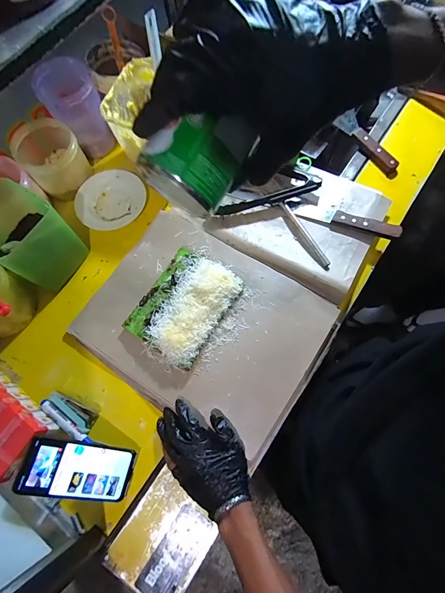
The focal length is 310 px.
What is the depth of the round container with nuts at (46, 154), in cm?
65.7
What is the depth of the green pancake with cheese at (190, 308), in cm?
54.5
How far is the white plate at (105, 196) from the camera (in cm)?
66.4
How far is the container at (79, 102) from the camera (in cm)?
66.4
